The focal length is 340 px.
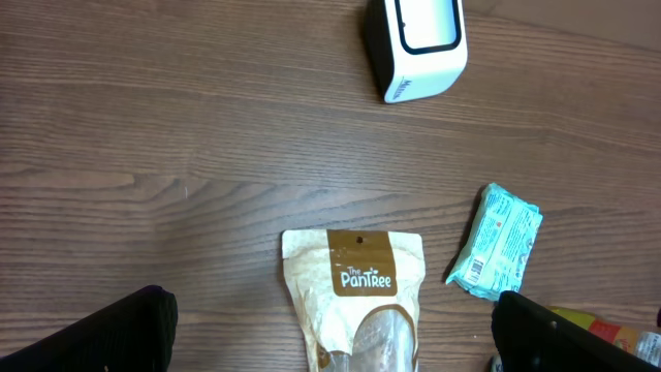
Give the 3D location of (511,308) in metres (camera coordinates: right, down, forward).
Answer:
(0.047, 0.032, 0.087)

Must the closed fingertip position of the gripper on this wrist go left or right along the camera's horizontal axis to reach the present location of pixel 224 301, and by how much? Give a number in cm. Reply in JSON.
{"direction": "left", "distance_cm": 10.0}

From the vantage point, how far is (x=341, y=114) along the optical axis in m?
0.37

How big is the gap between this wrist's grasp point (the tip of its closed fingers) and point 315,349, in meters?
0.22

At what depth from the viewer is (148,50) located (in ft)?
1.10

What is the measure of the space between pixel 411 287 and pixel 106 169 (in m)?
0.31

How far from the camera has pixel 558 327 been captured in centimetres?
7.1

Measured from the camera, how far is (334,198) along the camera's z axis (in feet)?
1.17

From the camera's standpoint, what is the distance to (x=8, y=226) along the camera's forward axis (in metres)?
0.28

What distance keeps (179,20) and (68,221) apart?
22.5cm

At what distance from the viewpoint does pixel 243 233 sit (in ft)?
1.07

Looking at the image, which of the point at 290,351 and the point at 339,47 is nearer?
the point at 290,351

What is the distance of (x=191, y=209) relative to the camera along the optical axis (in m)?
0.32

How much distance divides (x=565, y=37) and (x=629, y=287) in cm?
35.1

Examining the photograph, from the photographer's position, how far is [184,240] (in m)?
0.31

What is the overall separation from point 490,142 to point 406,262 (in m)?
0.19

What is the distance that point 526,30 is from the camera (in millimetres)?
462

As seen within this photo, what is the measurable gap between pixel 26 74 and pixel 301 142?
0.26 metres

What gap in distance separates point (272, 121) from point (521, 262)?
1.016 ft

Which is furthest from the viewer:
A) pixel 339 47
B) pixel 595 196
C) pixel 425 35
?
pixel 595 196

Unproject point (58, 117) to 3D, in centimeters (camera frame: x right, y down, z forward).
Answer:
(-25.3, -6.5, 30.6)

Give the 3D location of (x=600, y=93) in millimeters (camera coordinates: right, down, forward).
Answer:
(384, -134, 475)

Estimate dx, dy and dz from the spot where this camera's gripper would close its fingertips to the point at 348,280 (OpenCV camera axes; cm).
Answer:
(1.6, 5.2, 21.4)

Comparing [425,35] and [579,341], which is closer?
[579,341]

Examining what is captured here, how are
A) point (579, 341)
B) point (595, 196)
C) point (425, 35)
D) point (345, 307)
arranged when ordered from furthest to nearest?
point (595, 196) → point (425, 35) → point (345, 307) → point (579, 341)

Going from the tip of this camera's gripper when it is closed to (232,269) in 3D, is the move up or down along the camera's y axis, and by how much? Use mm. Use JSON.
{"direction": "down", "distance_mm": 44}

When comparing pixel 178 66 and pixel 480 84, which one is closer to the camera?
pixel 178 66
